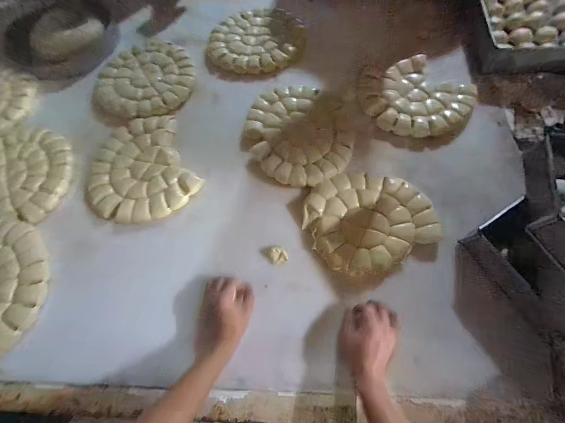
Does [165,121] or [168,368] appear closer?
[168,368]

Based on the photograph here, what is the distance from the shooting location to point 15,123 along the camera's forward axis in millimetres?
723

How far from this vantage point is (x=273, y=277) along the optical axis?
19.75 inches

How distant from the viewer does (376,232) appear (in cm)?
50.4

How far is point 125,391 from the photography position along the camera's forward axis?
1.461ft

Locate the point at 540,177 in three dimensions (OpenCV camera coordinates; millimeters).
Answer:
(441, -58, 435)

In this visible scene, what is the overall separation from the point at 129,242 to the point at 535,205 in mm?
794

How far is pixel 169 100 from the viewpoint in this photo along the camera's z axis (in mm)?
676

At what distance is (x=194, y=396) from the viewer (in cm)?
36.5

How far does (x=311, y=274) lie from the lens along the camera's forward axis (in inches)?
19.67

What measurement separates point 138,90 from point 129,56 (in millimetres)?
159

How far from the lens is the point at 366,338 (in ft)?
1.35

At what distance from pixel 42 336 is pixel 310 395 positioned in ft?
1.70

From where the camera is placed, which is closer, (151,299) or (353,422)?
(353,422)

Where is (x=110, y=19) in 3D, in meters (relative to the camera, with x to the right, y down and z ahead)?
(-0.564, -0.632, 0.834)

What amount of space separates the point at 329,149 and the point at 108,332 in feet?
2.10

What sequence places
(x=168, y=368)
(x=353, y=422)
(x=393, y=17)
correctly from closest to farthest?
(x=353, y=422) → (x=168, y=368) → (x=393, y=17)

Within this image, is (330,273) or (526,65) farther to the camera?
(526,65)

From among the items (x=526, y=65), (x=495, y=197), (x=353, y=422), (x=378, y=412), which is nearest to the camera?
(x=378, y=412)

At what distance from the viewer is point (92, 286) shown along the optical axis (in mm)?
543

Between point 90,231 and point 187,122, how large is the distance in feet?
1.13

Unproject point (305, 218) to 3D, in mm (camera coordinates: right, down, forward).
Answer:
(49, 16, 529)

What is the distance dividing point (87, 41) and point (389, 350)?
3.792 feet
